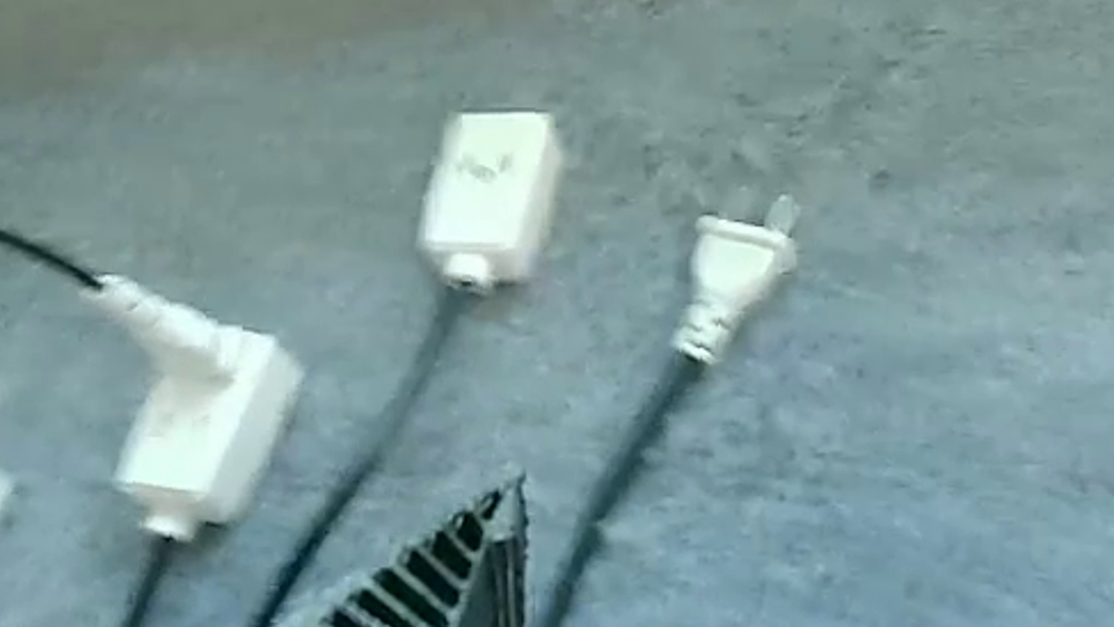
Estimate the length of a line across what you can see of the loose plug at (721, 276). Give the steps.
Real span ≈ 2.1 cm
Opposite edges: (691, 270), (774, 287)
Apparent span = √((774 − 691)² + (287 − 270)²) = 85 px
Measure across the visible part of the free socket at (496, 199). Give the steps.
Real span ≈ 3.5 cm
Opposite edges: (428, 184), (551, 211)
Apparent span = √((551 − 428)² + (211 − 184)²) = 126 px
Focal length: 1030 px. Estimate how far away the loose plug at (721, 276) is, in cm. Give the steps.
Depth = focal length × real span ÷ apparent span = 1030 × 2.1 ÷ 85 = 25.4 cm
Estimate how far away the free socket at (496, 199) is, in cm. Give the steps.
Depth = focal length × real span ÷ apparent span = 1030 × 3.5 ÷ 126 = 28.6 cm
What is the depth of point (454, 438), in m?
0.258
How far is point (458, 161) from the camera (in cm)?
28.7
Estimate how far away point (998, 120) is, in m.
0.277
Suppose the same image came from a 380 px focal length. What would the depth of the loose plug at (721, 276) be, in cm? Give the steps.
Depth = focal length × real span ÷ apparent span = 380 × 2.1 ÷ 85 = 9.4 cm
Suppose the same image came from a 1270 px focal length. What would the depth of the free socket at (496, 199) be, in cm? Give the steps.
Depth = focal length × real span ÷ apparent span = 1270 × 3.5 ÷ 126 = 35.3 cm
